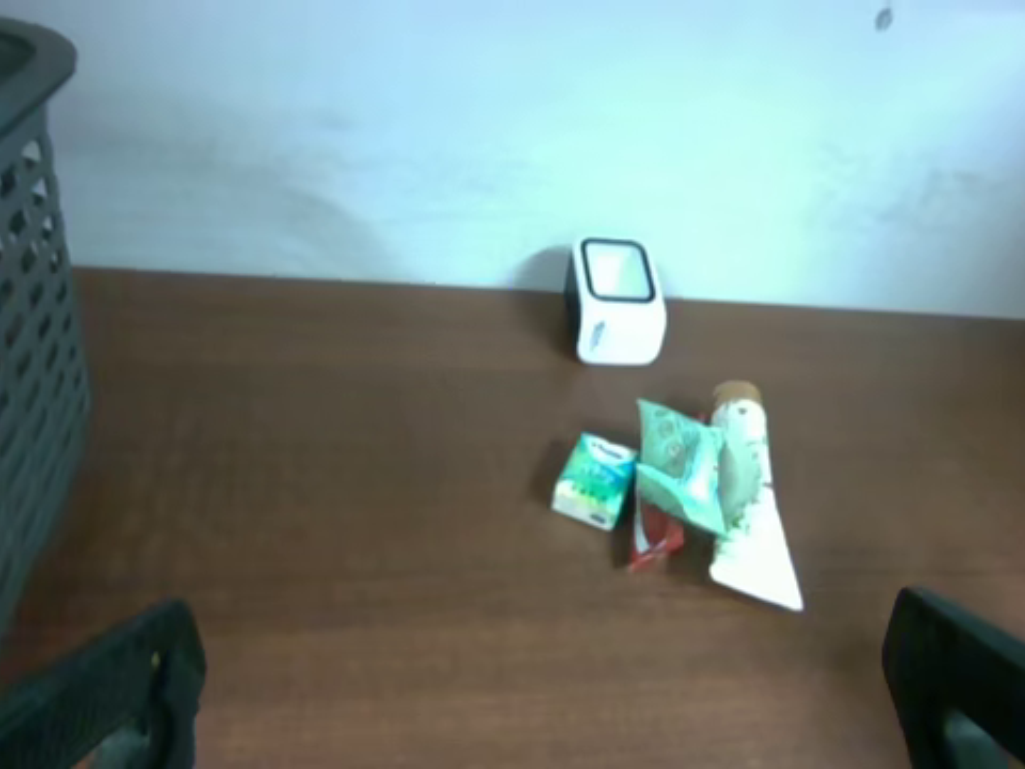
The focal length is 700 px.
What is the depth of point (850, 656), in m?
0.497
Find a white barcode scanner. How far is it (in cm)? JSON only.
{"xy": [616, 306], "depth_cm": 69.4}
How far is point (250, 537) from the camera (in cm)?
49.1
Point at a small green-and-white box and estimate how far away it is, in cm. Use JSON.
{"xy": [592, 488], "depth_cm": 54.3}
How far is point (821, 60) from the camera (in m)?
0.695
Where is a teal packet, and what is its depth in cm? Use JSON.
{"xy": [682, 445], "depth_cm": 55.3}
